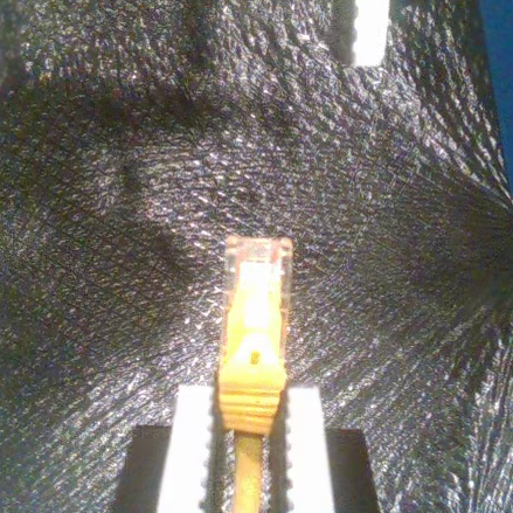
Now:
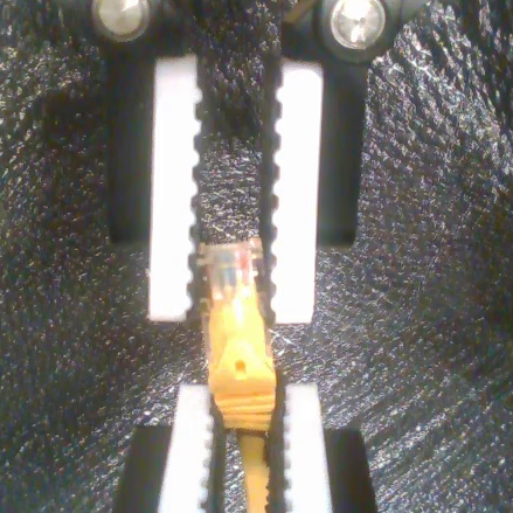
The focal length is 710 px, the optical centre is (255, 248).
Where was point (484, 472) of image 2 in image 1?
[412, 427]
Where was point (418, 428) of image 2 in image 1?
[350, 387]
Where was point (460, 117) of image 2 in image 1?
[384, 92]
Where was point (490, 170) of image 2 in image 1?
[412, 142]
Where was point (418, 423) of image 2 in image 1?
[350, 383]
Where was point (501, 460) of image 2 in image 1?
[428, 415]
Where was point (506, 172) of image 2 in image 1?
[427, 144]
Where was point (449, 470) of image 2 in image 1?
[379, 426]
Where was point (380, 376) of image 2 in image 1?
[314, 340]
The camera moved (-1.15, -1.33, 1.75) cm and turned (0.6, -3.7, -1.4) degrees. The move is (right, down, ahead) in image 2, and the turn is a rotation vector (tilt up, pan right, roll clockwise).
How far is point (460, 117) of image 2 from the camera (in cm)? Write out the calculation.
Match in image 1: (384, 92)
Lens distortion: small
Corrected for the turn = (384, 92) rotated by (-0.6, 3.7, 1.4) degrees = (435, 101)
Disparity in x = 435 - 460 = -25 px
Pixels from centre = 435 - 255 = 180 px
Depth = (focal length * move right - pixels from centre * move ahead) / disparity = (710 * (-1.15) - 180 * 1.75) / (-25) = (-816.5 - 315) / (-25) = -1131.5 / (-25) = 45.3 cm
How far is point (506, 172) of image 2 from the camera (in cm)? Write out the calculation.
Match in image 1: (427, 144)
Lens distortion: small
Corrected for the turn = (427, 144) rotated by (-0.6, 3.7, 1.4) degrees = (479, 155)
Disparity in x = 479 - 506 = -27 px
Pixels from centre = 479 - 255 = 224 px
Depth = (focal length * move right - pixels from centre * move ahead) / disparity = (710 * (-1.15) - 224 * 1.75) / (-27) = (-816.5 - 392) / (-27) = -1208.5 / (-27) = 44.8 cm
